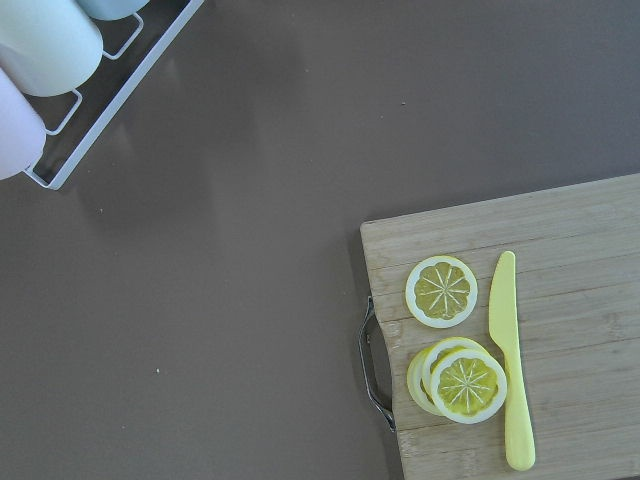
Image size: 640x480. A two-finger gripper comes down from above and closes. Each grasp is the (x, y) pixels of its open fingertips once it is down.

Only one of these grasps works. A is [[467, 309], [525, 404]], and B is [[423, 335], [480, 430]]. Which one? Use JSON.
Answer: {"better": "B", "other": "slips"}

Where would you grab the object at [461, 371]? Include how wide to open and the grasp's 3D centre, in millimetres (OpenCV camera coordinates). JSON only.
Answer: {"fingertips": [[443, 325], [476, 430]], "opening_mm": 87, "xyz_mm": [112, 108, 374]}

